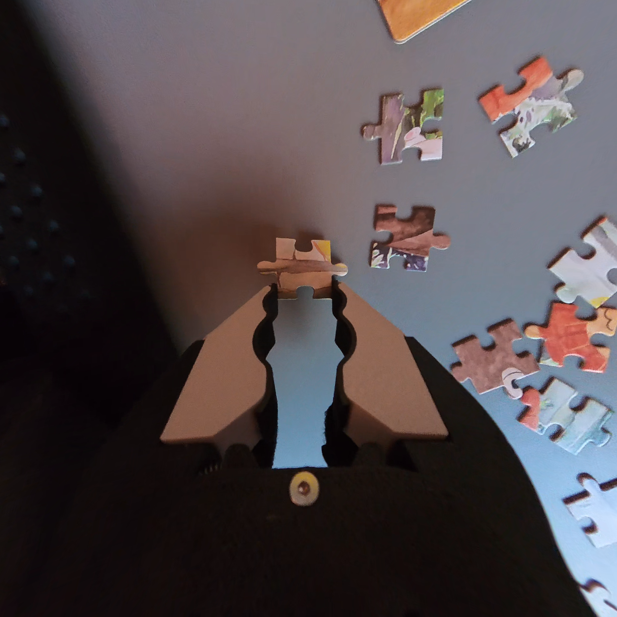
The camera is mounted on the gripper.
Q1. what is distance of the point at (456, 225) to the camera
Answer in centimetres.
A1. 14.0 centimetres.

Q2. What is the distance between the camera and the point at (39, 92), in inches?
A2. 6.0 inches.

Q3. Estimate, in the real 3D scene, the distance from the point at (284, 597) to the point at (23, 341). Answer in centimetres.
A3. 23.9 centimetres.

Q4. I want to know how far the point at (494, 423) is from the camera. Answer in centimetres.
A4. 6.6 centimetres.

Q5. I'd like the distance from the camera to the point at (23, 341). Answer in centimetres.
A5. 17.8 centimetres.

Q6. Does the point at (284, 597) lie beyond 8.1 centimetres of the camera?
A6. No.

